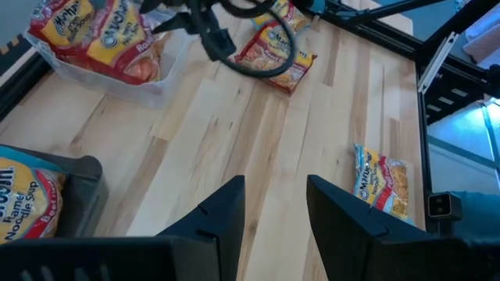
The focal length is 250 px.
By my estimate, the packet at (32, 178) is 27 centimeters from the camera.
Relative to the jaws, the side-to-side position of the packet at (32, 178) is 25 centimeters left.
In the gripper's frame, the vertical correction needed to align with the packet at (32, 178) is 7 centimeters down.
